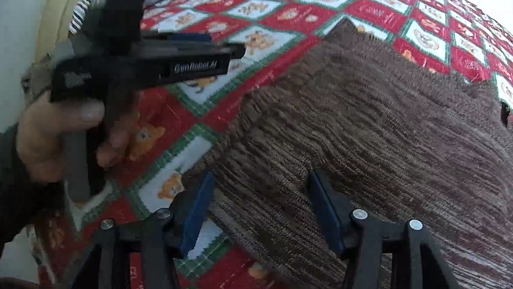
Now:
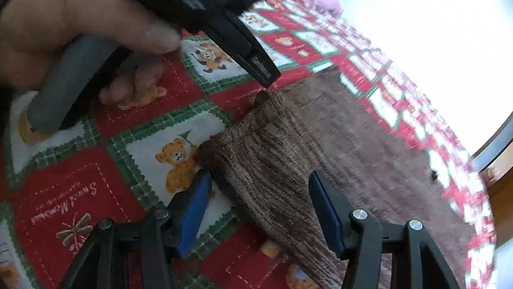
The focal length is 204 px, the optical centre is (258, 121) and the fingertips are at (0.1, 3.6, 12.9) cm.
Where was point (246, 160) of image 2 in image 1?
[227, 180]
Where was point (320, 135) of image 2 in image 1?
[330, 115]
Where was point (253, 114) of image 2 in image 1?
[236, 122]
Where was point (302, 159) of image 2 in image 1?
[293, 160]
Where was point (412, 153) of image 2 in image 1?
[469, 93]
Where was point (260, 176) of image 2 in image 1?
[246, 191]
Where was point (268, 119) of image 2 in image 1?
[252, 123]
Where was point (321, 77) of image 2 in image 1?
[327, 40]
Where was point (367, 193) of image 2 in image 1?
[398, 180]
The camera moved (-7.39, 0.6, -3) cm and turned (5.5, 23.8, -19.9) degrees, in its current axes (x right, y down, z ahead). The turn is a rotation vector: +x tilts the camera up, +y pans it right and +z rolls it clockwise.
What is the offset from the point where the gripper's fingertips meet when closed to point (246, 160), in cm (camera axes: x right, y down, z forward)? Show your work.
Match in image 1: (227, 180)
Lens distortion: small
Without the rotation = (227, 180) rotated by (-5.5, -23.8, 19.9) degrees = (98, 181)
Parallax in x = 98 - 246 = -148 px
Pixels from centre = 98 - 258 = -160 px
Depth = (focal length * move right - pixels from centre * move ahead) / parallax = (204 * (-7.39) - (-160) * (-3)) / (-148) = (-1507.56 - 480) / (-148) = -1987.56 / (-148) = 13.4 cm
Right of the camera = (x - centre x) * depth / focal length = (246 - 258) * 13.4 / 204 = -0.8 cm
Down from the camera = (y - centre y) * depth / focal length = (160 - 121) * 13.4 / 204 = 2.6 cm
From the fingertips = (right, down, depth) - fingertips = (-0.8, 2.6, 13.4) - (0.1, 3.6, 12.9) = (-0.9, -1.0, 0.5) cm
Between the fingers? maybe
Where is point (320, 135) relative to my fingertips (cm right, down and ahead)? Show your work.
Match in image 1: (330, 115)
Lens distortion: small
Without the rotation = (330, 115) rotated by (-5.5, -23.8, 19.9) degrees = (239, 144)
Parallax in x = 239 - 320 = -81 px
Pixels from centre = 239 - 258 = -19 px
Depth = (focal length * move right - pixels from centre * move ahead) / parallax = (204 * (-7.39) - (-19) * (-3)) / (-81) = (-1507.56 - 57) / (-81) = -1564.56 / (-81) = 19.3 cm
Right of the camera ~ 6.1 cm
Down from the camera ~ 1.4 cm
From the fingertips = (right, down, depth) - fingertips = (6.1, 1.4, 19.3) - (0.1, 3.6, 12.9) = (6.0, -2.2, 6.4) cm
Between the fingers? no
